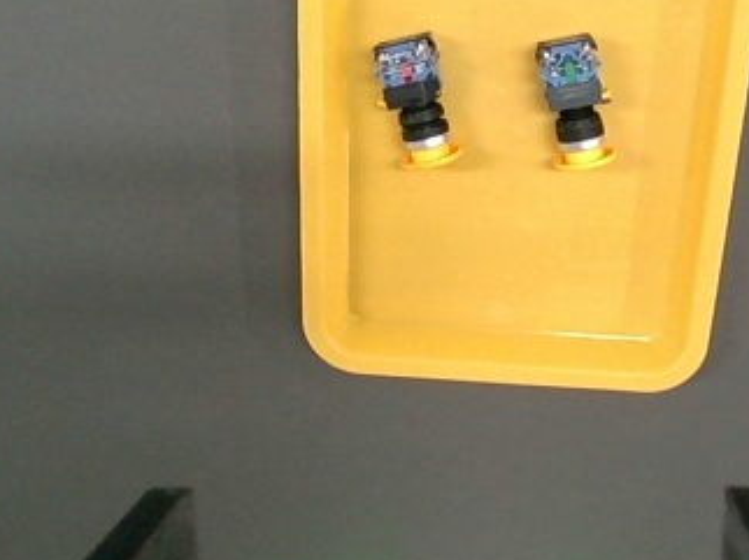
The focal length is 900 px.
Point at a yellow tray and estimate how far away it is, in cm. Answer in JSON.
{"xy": [491, 268], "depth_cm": 59.9}
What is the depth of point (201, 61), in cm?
55.9
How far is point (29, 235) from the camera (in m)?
0.601
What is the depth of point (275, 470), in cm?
65.8
